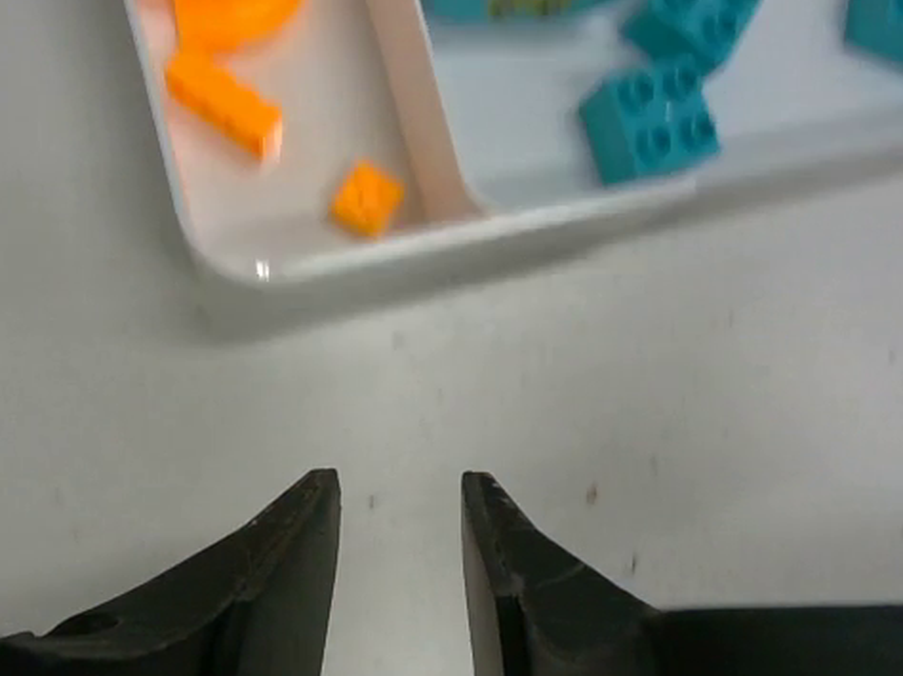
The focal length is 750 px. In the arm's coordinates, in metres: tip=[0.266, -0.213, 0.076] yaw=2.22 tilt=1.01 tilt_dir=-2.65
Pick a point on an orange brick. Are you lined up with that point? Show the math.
Orange brick: pixel (368, 197)
Going straight down, the gripper lands at: (360, 485)
Error right in the picture ≈ 0.000 m
Error up in the picture ≈ 0.081 m
Picture right, in the arm's axes = (cos(yaw), sin(yaw)) = (cos(2.22), sin(2.22)) = (-0.605, 0.797)
Picture up, in the arm's axes = (-sin(yaw), cos(yaw)) = (-0.797, -0.605)
Move = error right × picture right + error up × picture up = 0.000 × (-0.605, 0.797) + 0.081 × (-0.797, -0.605) = (-0.065, -0.049) m
New position = tip + move = (0.266, -0.213) + (-0.065, -0.049) = (0.201, -0.262) m
Length of the move = √((-0.065)² + (-0.049)²) = 0.081 m
Lined up (within 0.02 m)? 0.081 ≥ 0.02, so no
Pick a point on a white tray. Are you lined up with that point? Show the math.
White tray: pixel (343, 99)
Going straight down, the gripper lands at: (360, 485)
Error right in the picture ≈ -0.006 m
Error up in the picture ≈ 0.114 m
Picture right, in the arm's axes = (cos(yaw), sin(yaw)) = (cos(2.22), sin(2.22)) = (-0.605, 0.797)
Picture up, in the arm's axes = (-sin(yaw), cos(yaw)) = (-0.797, -0.605)
Move = error right × picture right + error up × picture up = -0.006 × (-0.605, 0.797) + 0.114 × (-0.797, -0.605) = (-0.087, -0.074) m
New position = tip + move = (0.266, -0.213) + (-0.087, -0.074) = (0.179, -0.287) m
Length of the move = √((-0.087)² + (-0.074)²) = 0.114 m
Lined up (within 0.02 m)? 0.114 ≥ 0.02, so no
